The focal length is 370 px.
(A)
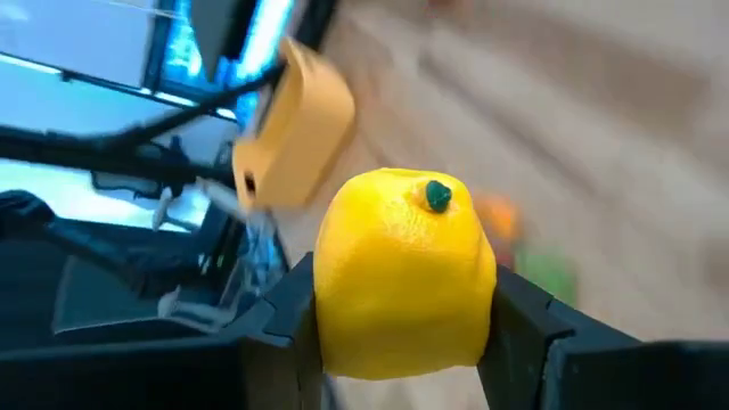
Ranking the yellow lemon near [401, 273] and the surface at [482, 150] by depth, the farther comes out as the surface at [482, 150].
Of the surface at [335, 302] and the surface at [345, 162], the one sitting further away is the surface at [345, 162].
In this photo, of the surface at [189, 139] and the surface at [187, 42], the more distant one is the surface at [189, 139].
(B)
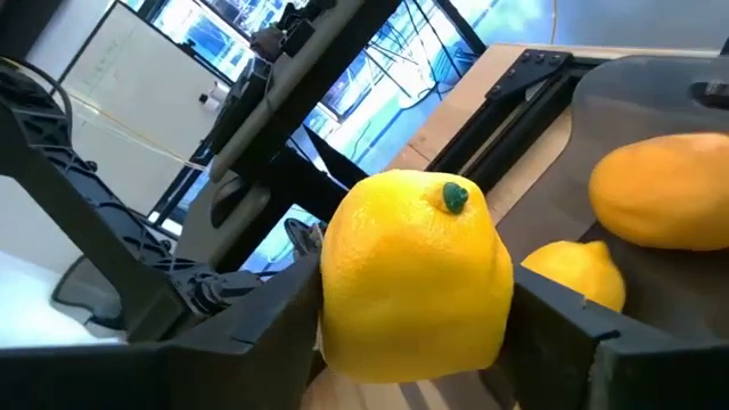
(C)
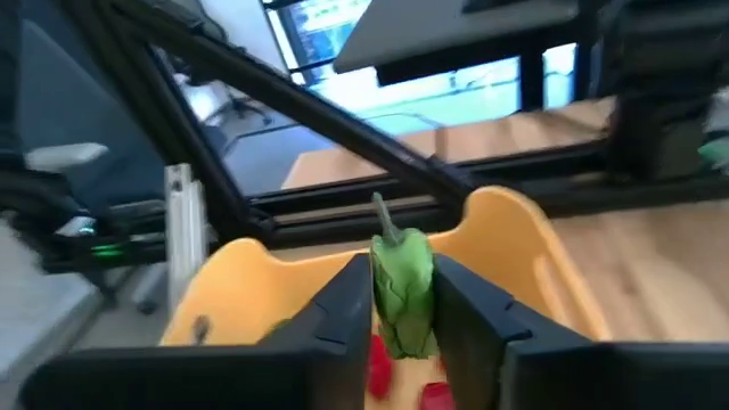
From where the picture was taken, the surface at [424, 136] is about 45.5 centimetres away.
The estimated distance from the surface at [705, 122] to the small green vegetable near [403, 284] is 26.5 centimetres.
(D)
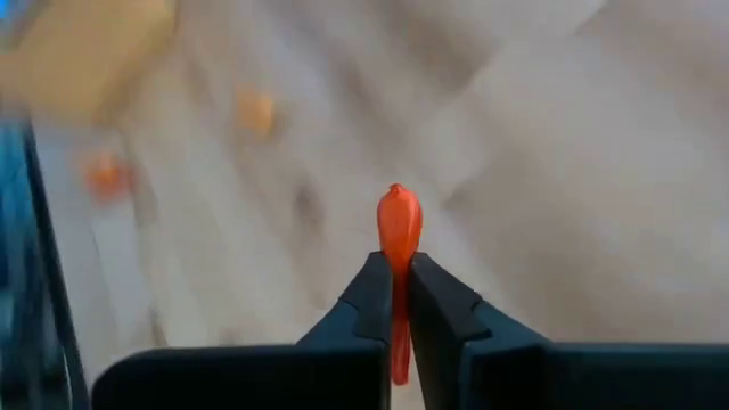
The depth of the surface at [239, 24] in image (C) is 279.2 centimetres.
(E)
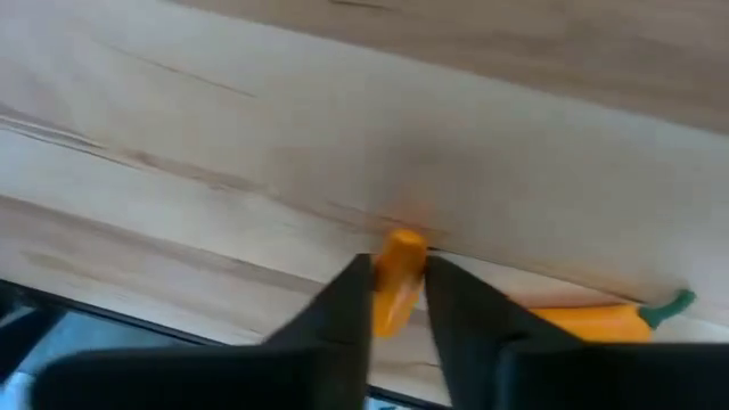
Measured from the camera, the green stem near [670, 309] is 10.0 centimetres away.
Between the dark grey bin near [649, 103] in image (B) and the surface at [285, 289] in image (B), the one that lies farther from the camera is the dark grey bin near [649, 103] in image (B).
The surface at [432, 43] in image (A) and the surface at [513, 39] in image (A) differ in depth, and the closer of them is the surface at [513, 39] in image (A).
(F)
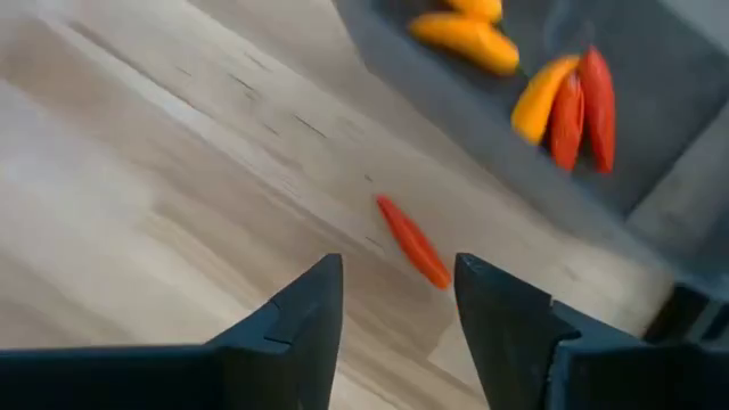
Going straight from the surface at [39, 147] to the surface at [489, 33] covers 24.9 centimetres.
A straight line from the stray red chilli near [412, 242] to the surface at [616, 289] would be 11.2 centimetres long.
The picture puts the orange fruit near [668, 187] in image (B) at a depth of 16.2 centimetres.
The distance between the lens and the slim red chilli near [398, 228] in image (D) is 10.1 centimetres.
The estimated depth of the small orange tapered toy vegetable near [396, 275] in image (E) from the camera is 10.4 centimetres.
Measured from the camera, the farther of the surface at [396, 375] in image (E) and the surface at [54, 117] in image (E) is the surface at [396, 375] in image (E).
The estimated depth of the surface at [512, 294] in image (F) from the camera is 7.8 centimetres.
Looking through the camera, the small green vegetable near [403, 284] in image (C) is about 9.5 centimetres away.
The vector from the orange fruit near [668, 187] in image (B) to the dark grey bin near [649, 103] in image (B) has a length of 6.1 centimetres.
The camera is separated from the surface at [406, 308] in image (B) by 8.1 centimetres.
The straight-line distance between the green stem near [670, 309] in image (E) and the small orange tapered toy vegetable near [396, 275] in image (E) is 7.5 centimetres.
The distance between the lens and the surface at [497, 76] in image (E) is 6.4 centimetres.
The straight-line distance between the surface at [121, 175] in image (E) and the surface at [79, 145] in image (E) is 1.3 centimetres.
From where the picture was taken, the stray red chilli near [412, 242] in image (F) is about 19.1 centimetres away.
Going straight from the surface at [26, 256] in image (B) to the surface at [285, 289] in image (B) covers 386.7 centimetres.
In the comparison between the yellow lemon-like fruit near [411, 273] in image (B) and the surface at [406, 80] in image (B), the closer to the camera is the yellow lemon-like fruit near [411, 273] in image (B).
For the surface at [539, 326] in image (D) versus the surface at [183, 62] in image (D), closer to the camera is the surface at [539, 326] in image (D).
